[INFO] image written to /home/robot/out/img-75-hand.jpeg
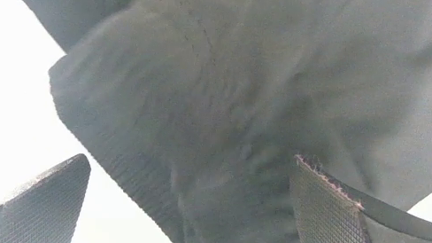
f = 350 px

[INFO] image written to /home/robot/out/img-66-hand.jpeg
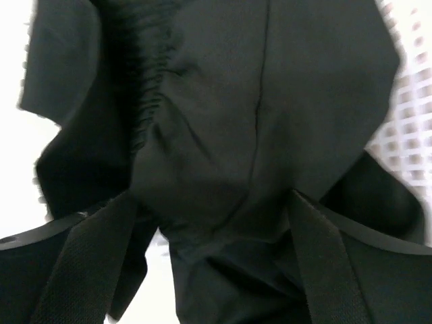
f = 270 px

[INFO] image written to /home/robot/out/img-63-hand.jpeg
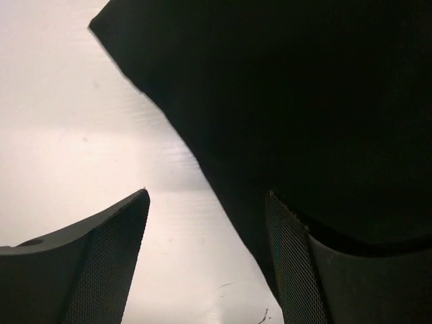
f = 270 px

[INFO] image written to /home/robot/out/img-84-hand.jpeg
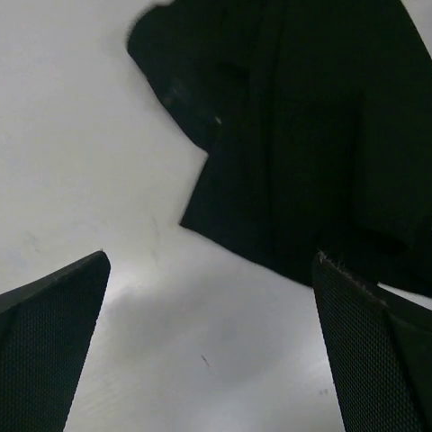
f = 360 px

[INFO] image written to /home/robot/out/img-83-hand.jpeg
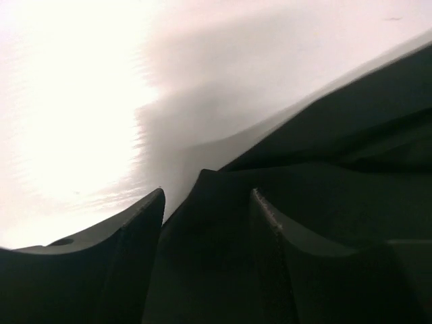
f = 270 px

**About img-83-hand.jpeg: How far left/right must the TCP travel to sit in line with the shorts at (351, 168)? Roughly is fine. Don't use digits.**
right ten centimetres

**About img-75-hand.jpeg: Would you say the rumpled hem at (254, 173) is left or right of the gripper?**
right

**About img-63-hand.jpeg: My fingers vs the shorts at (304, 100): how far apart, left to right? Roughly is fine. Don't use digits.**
right six centimetres

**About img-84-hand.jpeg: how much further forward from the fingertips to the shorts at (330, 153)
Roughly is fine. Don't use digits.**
twenty-one centimetres

